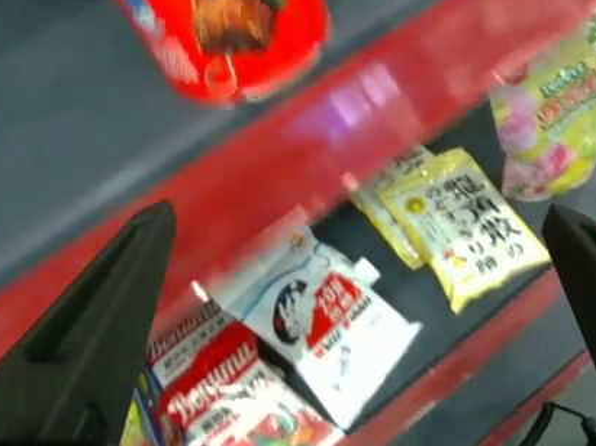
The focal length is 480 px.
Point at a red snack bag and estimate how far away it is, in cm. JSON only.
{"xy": [232, 23], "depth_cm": 14.3}
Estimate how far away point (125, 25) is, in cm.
22.1
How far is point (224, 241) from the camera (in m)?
0.166
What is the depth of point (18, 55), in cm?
23.3
